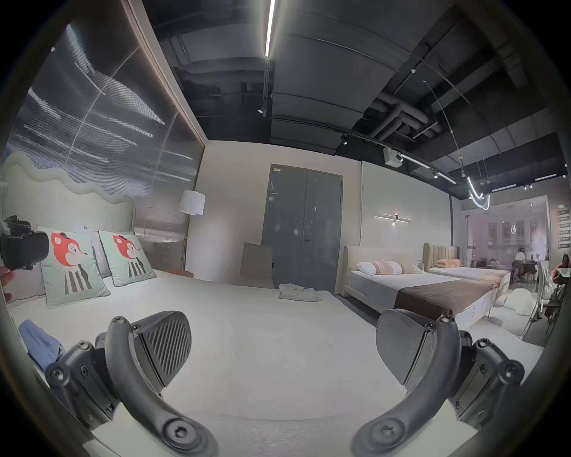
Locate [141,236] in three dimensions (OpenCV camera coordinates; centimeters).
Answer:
(-163.6, 7.5, 146.9)

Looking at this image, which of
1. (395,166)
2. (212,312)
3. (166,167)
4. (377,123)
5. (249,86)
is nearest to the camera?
(212,312)

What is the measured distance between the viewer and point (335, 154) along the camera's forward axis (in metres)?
3.19

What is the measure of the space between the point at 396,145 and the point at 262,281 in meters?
4.33

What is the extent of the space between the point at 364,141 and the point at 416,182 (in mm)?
1748

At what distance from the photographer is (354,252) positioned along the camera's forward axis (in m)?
2.88

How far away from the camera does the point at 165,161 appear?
5.752ft

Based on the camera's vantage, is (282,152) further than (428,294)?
Yes

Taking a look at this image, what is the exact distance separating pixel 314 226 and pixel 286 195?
75.5 cm

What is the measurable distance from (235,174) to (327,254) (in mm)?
2253

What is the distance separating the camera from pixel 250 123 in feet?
9.95

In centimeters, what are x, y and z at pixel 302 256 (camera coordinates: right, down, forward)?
(30.4, 47.4, 298.4)

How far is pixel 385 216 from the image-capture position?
10.445 ft

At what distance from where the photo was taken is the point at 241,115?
3.02 meters

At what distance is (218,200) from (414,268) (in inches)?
153.50

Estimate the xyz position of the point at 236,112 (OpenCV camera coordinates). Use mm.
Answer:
(-1072, -2546, 3012)

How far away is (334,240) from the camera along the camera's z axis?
10.045 feet

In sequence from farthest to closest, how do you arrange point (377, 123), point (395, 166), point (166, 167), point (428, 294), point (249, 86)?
point (395, 166) > point (377, 123) > point (249, 86) > point (166, 167) > point (428, 294)

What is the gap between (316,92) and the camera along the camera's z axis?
1643 mm

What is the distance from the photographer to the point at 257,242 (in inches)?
113.99

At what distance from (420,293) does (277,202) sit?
2547 mm

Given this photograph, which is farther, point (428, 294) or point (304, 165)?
point (304, 165)

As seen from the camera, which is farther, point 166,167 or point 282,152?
point 282,152
